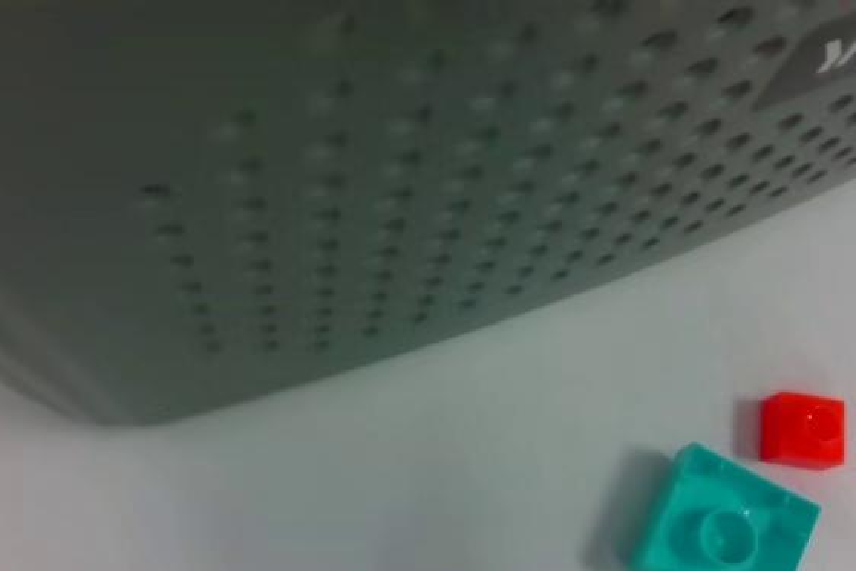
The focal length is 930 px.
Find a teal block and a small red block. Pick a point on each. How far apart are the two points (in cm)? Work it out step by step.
Teal block: pixel (725, 539), depth ≈ 21.3 cm
Small red block: pixel (803, 427), depth ≈ 21.9 cm
Difference across the image ≈ 3.2 cm
Depth difference = 21.9 − 21.3 = 0.6 cm
Distance = √(difference across the image² + depth difference²) = √(3.2² + 0.6²) = 3.3 cm
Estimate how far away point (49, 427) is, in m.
0.218
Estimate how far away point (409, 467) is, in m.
0.222
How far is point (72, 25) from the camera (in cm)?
7.7
